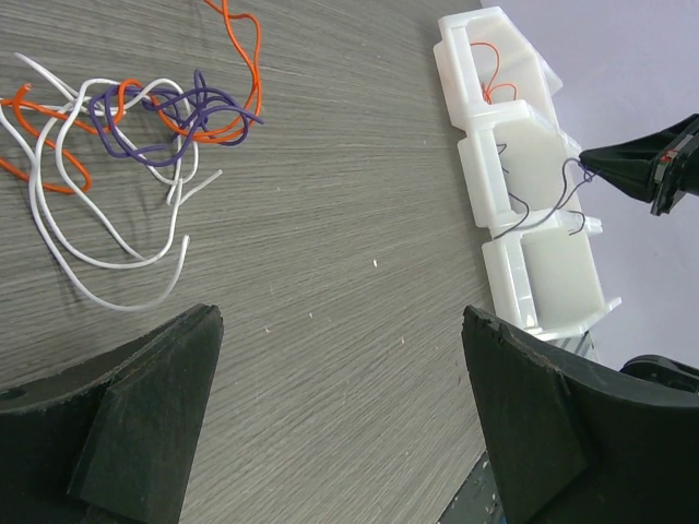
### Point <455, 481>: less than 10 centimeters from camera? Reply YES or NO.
NO

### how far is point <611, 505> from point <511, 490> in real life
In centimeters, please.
3.9

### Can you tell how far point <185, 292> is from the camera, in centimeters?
19.7

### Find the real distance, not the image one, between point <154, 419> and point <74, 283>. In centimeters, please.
9.4

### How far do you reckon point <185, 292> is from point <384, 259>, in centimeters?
16.6

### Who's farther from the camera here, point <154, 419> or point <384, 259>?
point <384, 259>

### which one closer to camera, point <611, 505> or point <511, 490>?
point <611, 505>

